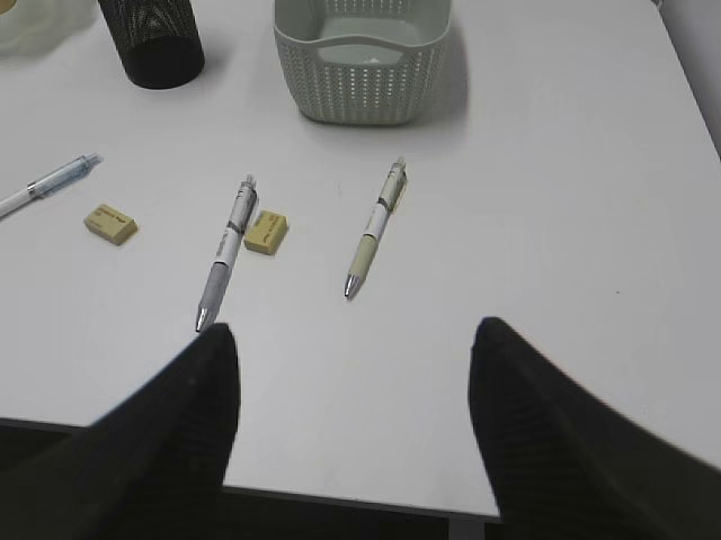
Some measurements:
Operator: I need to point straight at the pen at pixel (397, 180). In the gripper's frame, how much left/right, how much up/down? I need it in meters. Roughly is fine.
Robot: right 0.04, then down 0.06
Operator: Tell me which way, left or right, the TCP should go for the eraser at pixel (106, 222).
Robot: left
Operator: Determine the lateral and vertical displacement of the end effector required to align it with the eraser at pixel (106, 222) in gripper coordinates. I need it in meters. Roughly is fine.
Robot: left 0.18, then down 0.08
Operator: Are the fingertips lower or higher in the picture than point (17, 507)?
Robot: Higher.
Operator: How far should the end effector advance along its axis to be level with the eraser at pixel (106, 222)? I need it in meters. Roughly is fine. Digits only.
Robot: 0.29
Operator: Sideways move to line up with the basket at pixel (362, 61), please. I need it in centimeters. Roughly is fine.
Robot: right 1
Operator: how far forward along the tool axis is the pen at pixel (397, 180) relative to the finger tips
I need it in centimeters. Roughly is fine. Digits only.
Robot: 33
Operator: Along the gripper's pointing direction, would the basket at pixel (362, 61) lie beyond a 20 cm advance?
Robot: Yes.
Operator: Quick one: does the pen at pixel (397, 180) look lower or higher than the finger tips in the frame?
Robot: Higher.
